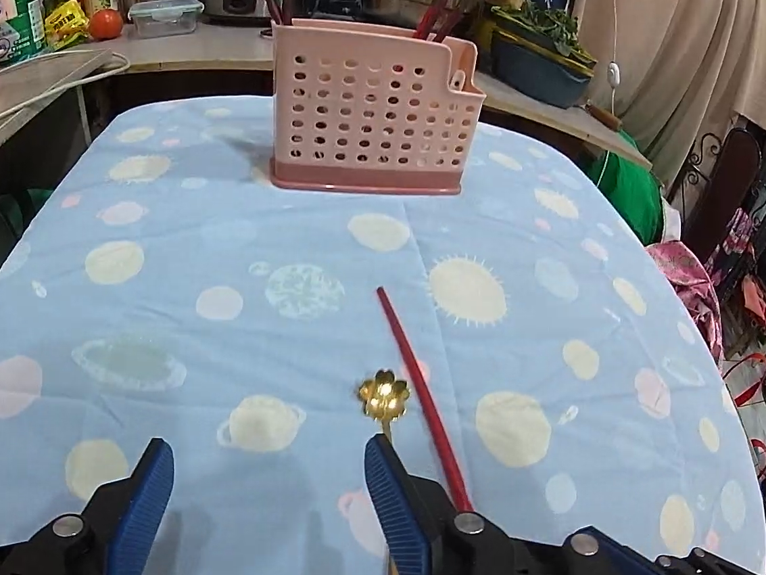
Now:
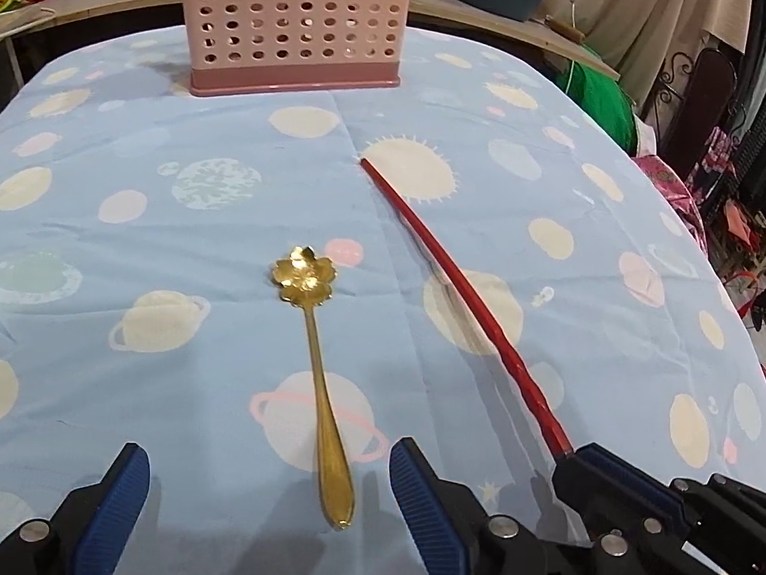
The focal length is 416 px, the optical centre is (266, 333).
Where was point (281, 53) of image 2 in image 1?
[361, 157]
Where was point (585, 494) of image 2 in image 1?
moved
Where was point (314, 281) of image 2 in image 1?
[394, 402]
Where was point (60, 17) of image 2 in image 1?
[132, 67]
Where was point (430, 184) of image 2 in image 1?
[485, 307]
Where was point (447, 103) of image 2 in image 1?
[501, 215]
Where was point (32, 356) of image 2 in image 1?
[140, 440]
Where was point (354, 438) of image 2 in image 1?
hidden
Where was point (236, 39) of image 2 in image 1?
[322, 139]
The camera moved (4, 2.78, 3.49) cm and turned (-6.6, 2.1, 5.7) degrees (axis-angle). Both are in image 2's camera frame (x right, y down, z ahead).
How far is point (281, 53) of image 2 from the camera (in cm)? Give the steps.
Same point in image 1: (361, 157)
Lens distortion: too large to triangulate
Depth by eye ≈ 27.9 cm
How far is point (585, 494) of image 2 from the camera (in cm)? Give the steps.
Same point in image 1: it moved, so can't triangulate
Depth by eye ≈ 10.6 cm
